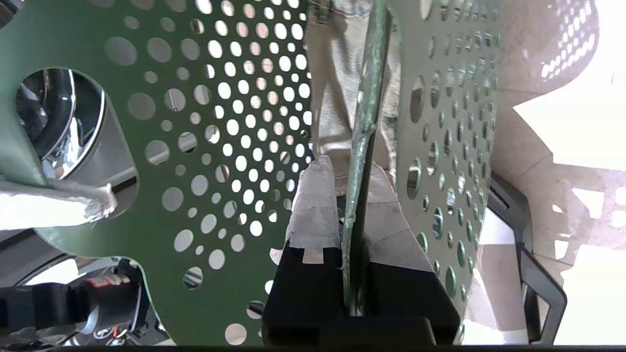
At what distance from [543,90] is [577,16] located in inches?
4.43

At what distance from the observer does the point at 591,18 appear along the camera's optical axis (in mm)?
461

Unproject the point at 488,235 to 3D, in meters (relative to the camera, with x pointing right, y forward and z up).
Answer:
(0.242, 0.438, -0.083)

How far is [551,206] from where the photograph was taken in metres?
0.610

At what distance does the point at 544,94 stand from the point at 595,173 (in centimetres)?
16.7

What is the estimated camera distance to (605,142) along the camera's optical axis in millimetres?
519

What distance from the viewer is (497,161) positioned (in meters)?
0.626

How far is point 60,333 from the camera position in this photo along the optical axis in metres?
0.514

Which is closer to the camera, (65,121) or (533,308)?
(533,308)

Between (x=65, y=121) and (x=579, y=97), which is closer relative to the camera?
(x=579, y=97)

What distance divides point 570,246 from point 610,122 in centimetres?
26.1

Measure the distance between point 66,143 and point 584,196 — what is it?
1087 mm

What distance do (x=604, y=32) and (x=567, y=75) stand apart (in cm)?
6.8

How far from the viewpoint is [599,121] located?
1.674ft

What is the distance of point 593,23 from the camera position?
1.516 ft

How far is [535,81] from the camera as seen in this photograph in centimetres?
53.3

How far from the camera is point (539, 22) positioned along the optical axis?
0.494m

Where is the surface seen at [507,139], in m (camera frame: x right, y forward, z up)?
(0.367, 0.599, 0.071)

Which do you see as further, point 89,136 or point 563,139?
point 89,136

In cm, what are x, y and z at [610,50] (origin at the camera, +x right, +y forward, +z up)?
(43.7, 46.6, 18.6)

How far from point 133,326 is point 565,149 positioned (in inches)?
33.09
